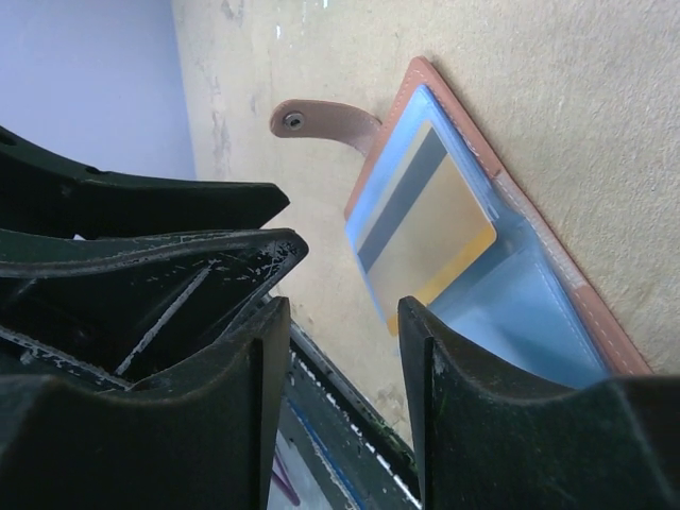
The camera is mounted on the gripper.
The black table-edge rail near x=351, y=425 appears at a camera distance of 29.0 centimetres.
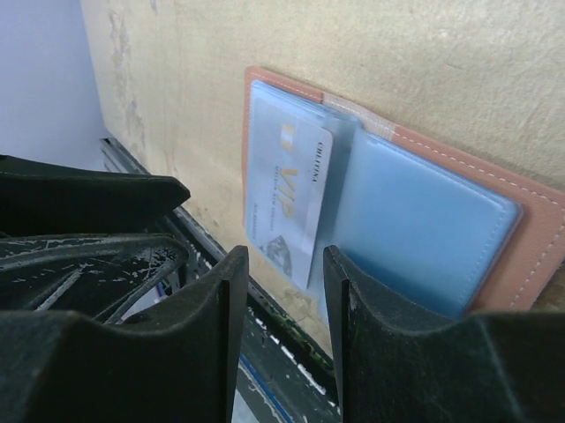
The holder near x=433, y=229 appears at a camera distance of 10.8 centimetres.
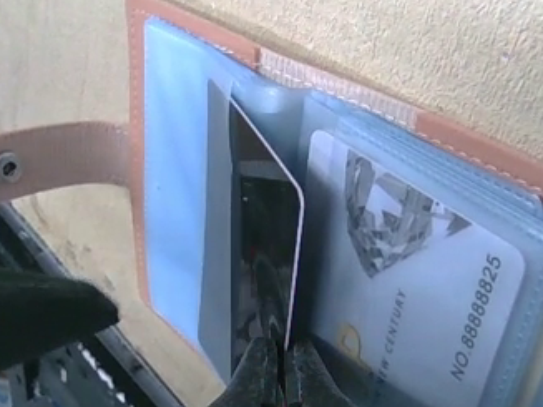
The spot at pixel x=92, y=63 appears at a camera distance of 22.3 centimetres.
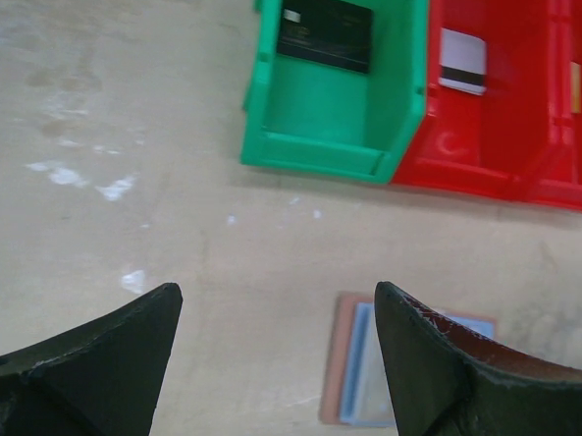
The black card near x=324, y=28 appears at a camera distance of 33.5 centimetres.
